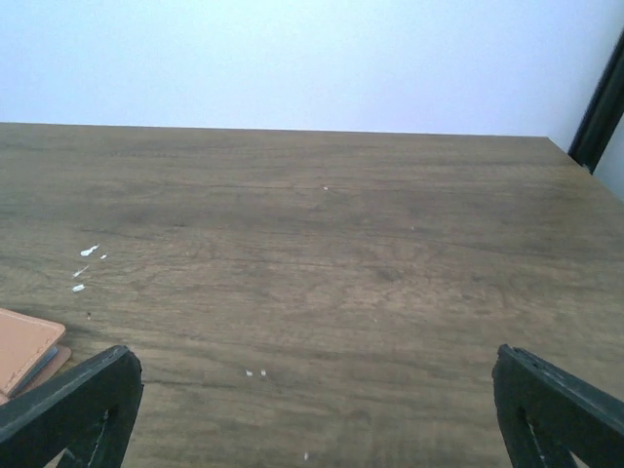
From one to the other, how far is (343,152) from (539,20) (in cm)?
28.1

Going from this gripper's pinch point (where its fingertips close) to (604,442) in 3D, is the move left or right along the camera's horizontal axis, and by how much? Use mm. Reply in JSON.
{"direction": "right", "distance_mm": 46}

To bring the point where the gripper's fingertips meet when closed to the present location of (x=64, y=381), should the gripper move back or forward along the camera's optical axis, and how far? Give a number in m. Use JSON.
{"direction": "back", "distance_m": 0.022}

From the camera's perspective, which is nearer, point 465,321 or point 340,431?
point 340,431

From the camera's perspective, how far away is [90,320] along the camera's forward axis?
0.835ft

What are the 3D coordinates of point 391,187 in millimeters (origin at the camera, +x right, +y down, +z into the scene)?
(87, -49, 406)

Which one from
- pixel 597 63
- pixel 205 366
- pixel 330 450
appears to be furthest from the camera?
pixel 597 63

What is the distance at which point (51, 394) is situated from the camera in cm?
6.8

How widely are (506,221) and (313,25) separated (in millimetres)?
327

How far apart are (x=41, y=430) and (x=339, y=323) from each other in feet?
0.669

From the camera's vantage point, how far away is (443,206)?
377mm

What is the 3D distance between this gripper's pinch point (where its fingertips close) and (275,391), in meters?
0.132

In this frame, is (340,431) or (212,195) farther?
(212,195)

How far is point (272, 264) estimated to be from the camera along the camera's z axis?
11.90 inches

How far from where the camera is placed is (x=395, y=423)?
19.9cm

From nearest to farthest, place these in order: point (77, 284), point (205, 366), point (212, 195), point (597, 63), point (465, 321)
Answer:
point (205, 366)
point (465, 321)
point (77, 284)
point (212, 195)
point (597, 63)

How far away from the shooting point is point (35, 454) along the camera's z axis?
0.204 feet

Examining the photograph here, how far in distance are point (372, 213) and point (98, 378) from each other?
1.015 feet

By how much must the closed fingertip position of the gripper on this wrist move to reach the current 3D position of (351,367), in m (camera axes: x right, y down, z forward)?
(0.023, 0.045, 0.132)

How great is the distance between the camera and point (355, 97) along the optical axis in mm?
516

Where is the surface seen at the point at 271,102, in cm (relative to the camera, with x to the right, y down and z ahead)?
(-5.3, -18.2, 52.6)

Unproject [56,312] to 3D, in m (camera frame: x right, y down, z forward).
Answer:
(-0.175, 0.054, 0.259)

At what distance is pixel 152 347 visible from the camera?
23.7cm

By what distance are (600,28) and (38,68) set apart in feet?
2.382

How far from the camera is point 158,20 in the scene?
0.476m

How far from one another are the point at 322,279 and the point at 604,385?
0.184m
